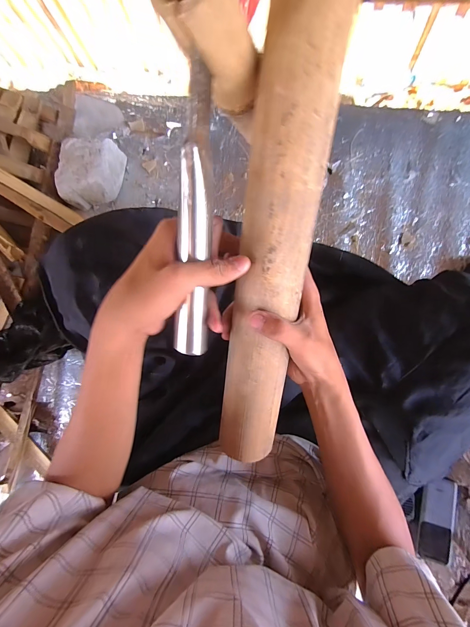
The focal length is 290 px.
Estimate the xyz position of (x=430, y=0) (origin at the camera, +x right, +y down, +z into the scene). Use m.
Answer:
(0.607, -0.970, 0.895)

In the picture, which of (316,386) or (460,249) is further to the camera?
(460,249)

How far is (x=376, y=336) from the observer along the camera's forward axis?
44.1 cm

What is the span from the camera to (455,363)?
1.301 feet

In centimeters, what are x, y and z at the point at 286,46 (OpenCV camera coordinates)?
(3.7, -19.3, 20.9)

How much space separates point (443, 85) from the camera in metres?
1.164

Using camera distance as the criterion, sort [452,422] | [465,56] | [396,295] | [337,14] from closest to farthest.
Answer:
[337,14]
[452,422]
[396,295]
[465,56]

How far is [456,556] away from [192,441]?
50.9cm

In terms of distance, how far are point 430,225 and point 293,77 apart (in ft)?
1.778

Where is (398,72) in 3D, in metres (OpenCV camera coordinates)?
(0.642, -0.947, 1.139)

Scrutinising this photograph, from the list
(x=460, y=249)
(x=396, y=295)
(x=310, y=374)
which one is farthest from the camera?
(x=460, y=249)

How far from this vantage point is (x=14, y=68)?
154.0 cm

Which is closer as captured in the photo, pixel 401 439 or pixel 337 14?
pixel 337 14

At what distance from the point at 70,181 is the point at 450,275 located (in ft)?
2.489

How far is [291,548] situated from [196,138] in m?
0.440

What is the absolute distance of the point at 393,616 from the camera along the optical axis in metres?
0.267

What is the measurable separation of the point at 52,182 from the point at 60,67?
137.3cm

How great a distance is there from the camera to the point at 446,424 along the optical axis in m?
0.395

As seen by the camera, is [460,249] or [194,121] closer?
[194,121]

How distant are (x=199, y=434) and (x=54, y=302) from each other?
297 millimetres

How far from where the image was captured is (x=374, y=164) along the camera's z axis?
0.641 m

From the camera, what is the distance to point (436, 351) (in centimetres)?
40.9

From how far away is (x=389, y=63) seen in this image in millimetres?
1111
